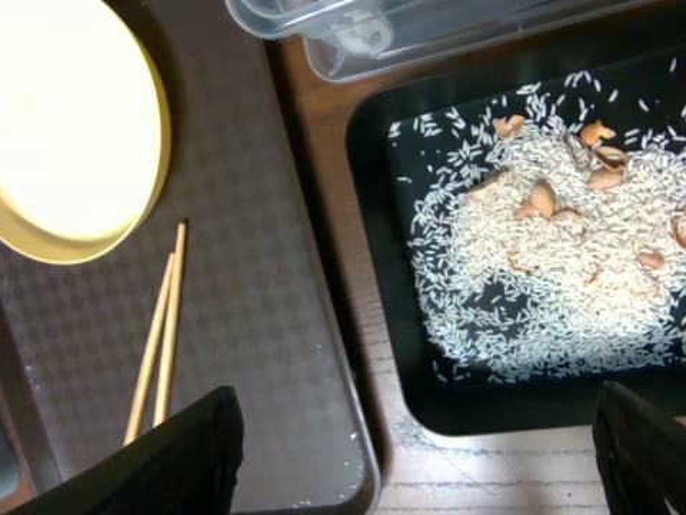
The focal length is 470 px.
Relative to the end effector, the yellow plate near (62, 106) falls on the left.
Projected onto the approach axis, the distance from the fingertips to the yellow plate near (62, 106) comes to 10.4 in.
